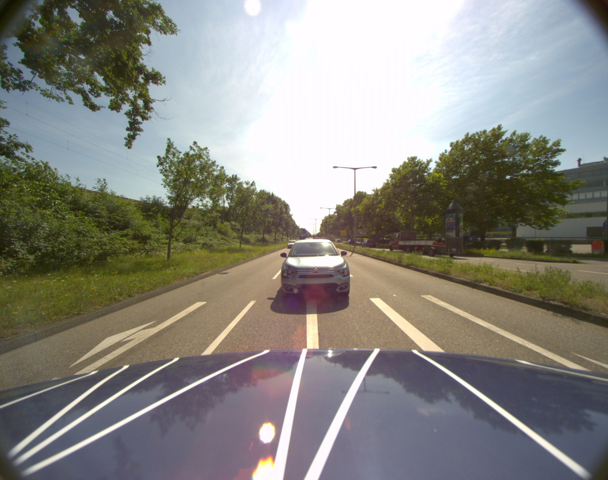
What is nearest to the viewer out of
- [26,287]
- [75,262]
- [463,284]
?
[463,284]

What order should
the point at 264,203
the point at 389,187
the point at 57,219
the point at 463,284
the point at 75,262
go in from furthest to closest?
the point at 389,187, the point at 264,203, the point at 57,219, the point at 75,262, the point at 463,284

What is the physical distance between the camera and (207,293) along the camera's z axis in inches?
278

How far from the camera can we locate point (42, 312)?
4704mm

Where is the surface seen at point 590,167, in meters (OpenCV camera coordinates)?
(96.52, -25.13, 72.17)

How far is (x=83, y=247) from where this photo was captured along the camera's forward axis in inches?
419

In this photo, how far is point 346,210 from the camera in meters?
61.2

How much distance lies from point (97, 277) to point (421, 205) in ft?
98.6

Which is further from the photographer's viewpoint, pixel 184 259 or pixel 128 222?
pixel 128 222

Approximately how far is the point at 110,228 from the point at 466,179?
124ft

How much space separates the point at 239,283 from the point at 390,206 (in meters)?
27.4

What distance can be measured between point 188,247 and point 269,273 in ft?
39.5

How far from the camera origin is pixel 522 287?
207 inches

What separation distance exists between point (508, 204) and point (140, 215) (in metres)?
37.7

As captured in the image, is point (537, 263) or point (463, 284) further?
point (537, 263)

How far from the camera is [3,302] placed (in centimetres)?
500

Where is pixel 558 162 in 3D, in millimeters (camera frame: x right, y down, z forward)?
(28441, -8966, 23990)

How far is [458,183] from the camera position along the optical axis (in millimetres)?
27947

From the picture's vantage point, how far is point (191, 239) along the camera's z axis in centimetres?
2024

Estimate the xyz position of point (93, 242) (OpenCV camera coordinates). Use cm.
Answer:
(-1168, 1, 1180)

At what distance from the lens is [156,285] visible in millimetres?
6619

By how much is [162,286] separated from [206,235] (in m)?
19.3

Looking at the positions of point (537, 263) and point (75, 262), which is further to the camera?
point (537, 263)
